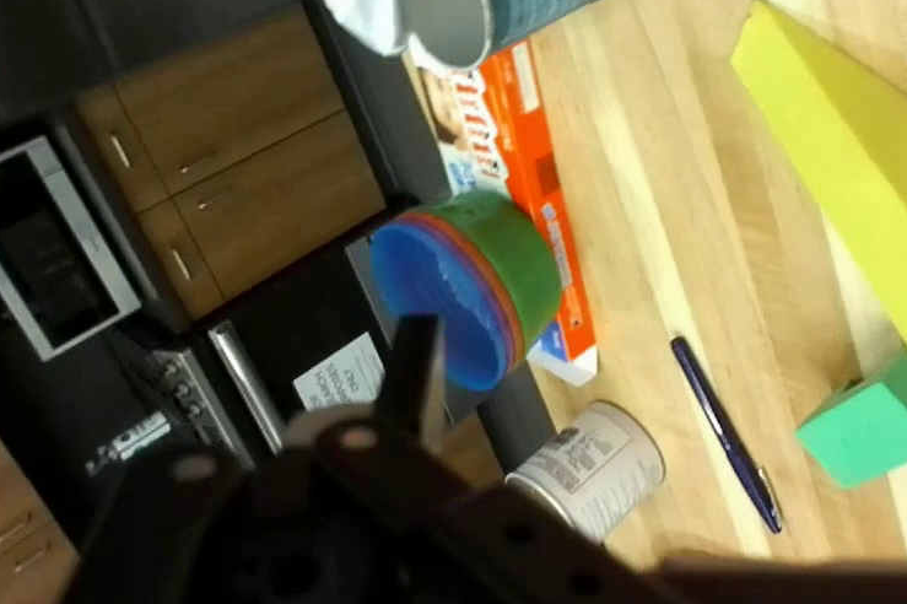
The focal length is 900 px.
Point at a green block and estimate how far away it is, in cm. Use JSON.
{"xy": [862, 433], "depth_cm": 41.1}
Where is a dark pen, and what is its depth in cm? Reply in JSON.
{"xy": [748, 470], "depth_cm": 55.6}
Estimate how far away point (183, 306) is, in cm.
253.7
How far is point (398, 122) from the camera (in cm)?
269.9
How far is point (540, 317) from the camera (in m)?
0.532
